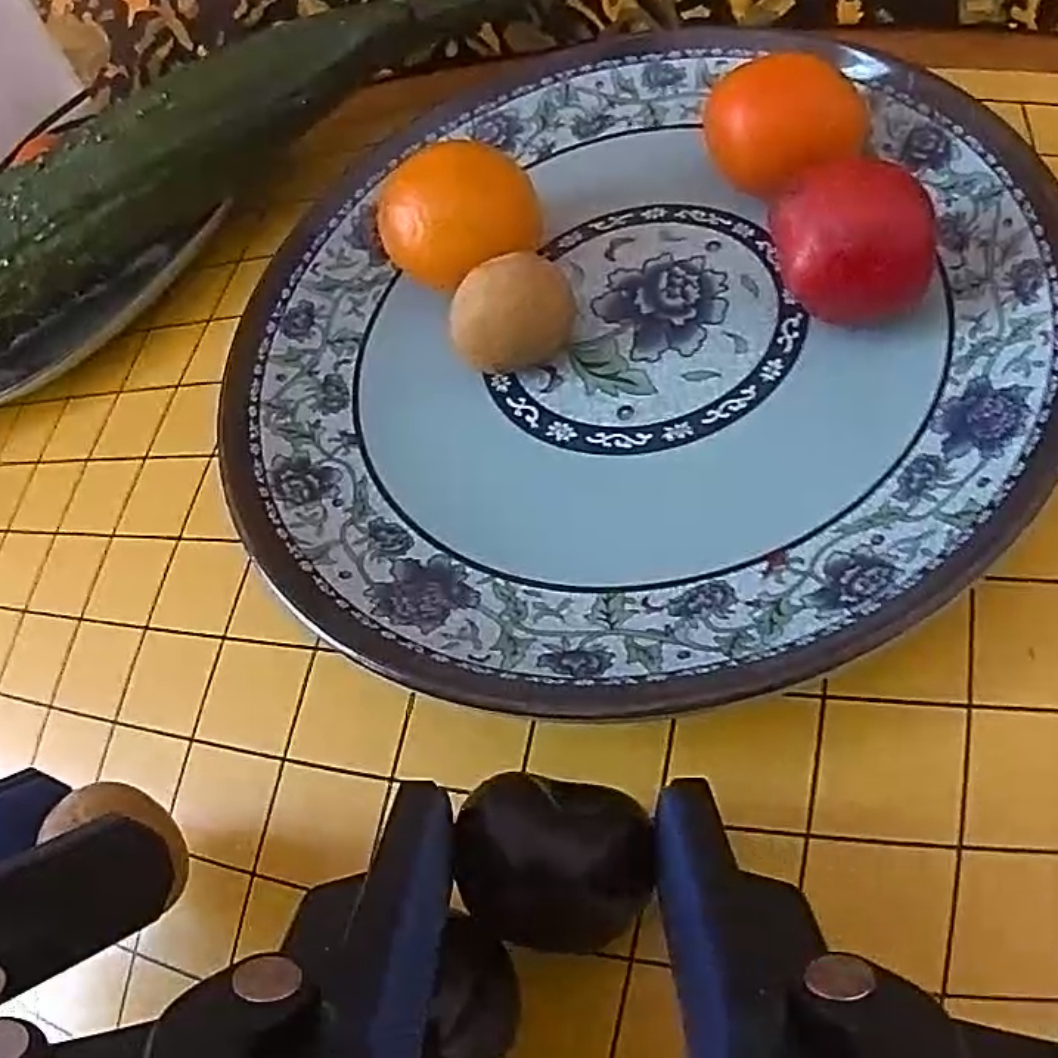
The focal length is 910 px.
What distance separates the blue patterned plate at pixel (700, 511) from the camera?
I'd estimate 154 millimeters.
Edge to edge, how wide is the small tan fruit at pixel (511, 312)?
Looks like 24 millimeters.
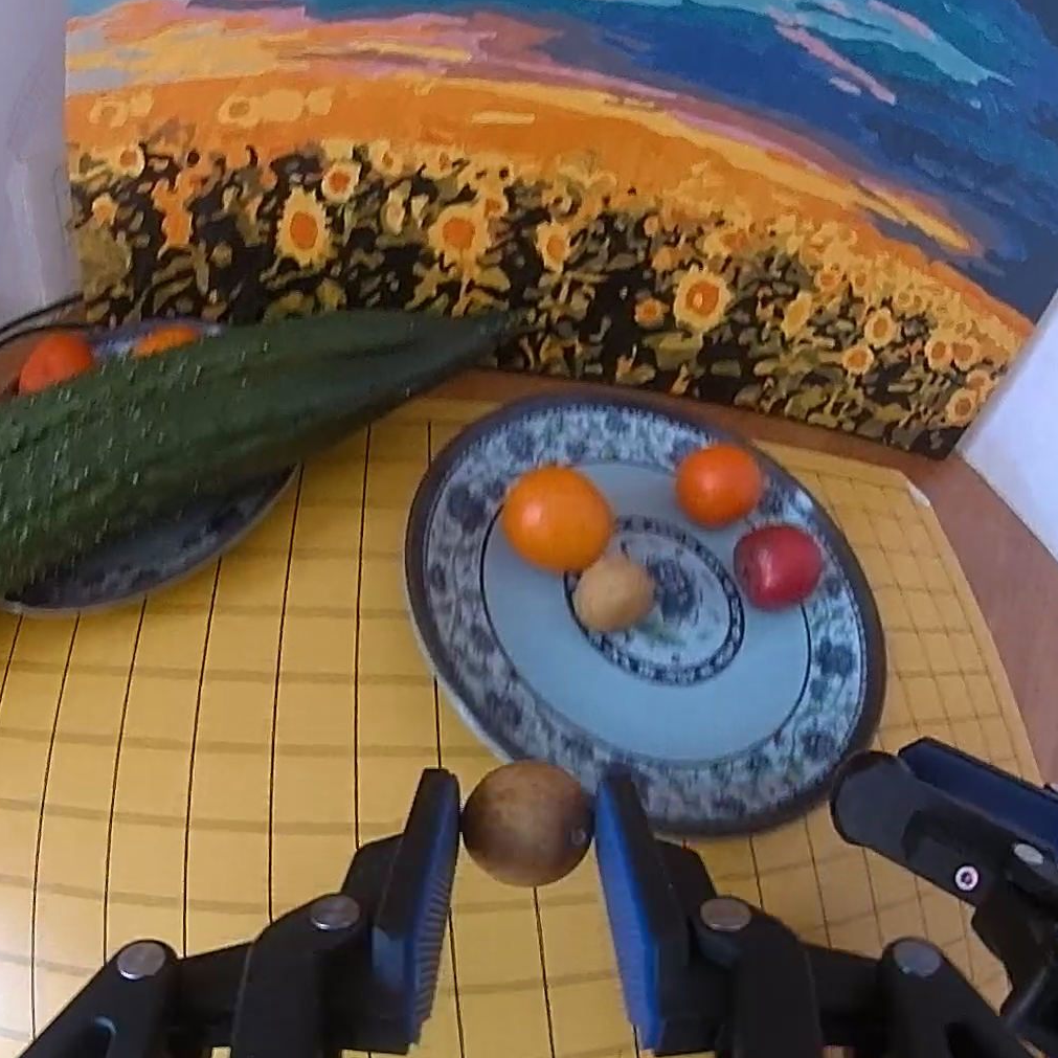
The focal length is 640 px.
What distance separates the round brown fruit at pixel (526, 819) from the camera?
I'd estimate 114 millimeters.
Edge to edge, how wide is the round brown fruit at pixel (526, 819)?
Looks like 24 millimeters.
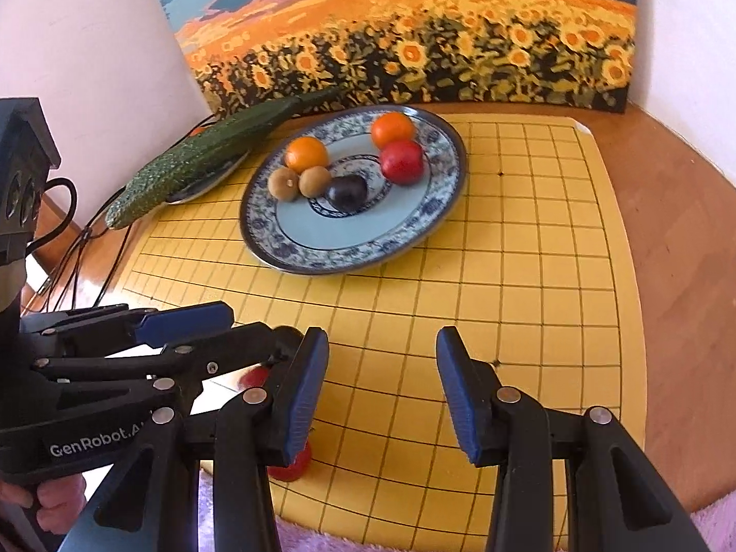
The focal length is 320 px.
What distance separates the yellow grid board at pixel (528, 266) from the camera?
I'd estimate 172 millimeters.
Edge to edge, how wide is the red fruit at pixel (402, 159)?
Looks like 29 millimeters.
